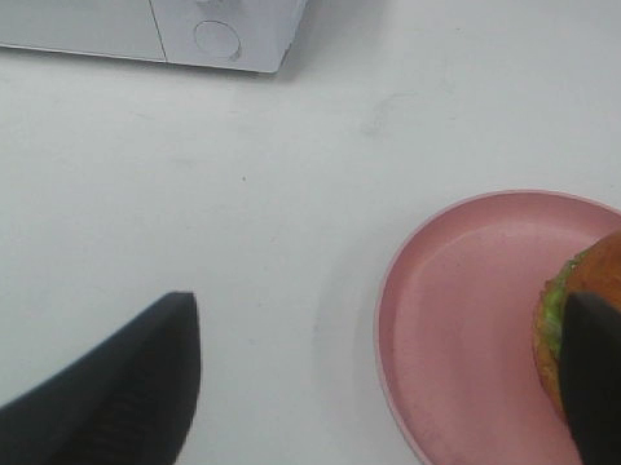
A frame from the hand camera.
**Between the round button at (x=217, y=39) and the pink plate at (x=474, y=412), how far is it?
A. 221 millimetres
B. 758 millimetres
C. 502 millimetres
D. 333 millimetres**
D

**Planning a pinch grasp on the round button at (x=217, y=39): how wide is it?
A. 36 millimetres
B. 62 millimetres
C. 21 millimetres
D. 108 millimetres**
A

